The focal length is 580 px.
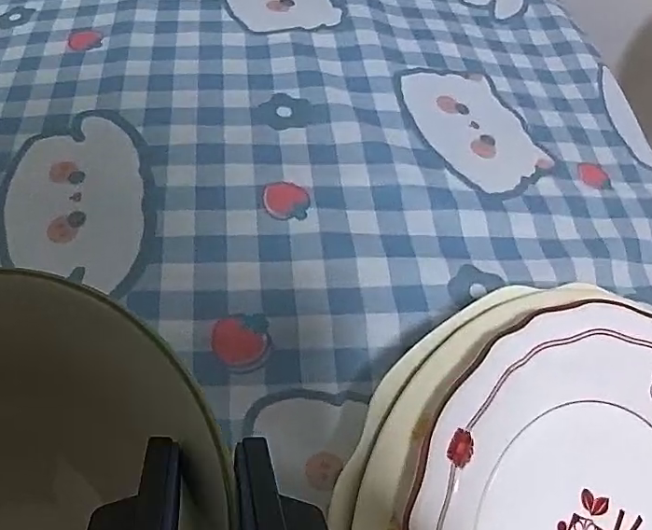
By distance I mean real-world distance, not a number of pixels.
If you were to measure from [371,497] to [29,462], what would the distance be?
4.06 inches

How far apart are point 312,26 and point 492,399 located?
0.276 metres

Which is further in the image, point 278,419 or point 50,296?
point 278,419

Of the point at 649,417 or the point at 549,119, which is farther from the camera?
the point at 549,119

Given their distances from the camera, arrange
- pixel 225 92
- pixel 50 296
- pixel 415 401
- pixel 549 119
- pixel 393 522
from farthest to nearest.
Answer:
pixel 549 119 → pixel 225 92 → pixel 415 401 → pixel 393 522 → pixel 50 296

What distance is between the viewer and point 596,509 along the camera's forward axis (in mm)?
191

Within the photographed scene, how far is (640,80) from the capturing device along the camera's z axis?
0.748 m

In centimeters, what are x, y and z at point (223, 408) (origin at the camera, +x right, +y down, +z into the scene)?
(-3.9, 5.6, 21.8)

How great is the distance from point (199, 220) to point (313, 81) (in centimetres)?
12.2

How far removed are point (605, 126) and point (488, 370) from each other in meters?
0.254

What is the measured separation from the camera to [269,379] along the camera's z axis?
8.95 inches

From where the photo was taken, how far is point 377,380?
234 millimetres

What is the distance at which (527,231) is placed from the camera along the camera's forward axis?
29.1 cm

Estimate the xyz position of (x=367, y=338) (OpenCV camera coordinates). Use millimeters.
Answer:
(18, 31, 244)

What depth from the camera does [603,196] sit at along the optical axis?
317mm

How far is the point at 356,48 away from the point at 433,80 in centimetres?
5.2

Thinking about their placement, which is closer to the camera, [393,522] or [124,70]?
[393,522]

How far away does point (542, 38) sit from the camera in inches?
15.67

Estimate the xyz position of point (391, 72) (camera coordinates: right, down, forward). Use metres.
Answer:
(0.044, -0.119, 0.344)

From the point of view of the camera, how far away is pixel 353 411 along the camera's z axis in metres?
0.225

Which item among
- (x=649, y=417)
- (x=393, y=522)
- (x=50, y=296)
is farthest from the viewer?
(x=649, y=417)

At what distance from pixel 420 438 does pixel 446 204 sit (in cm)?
14.5

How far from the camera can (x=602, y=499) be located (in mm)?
193
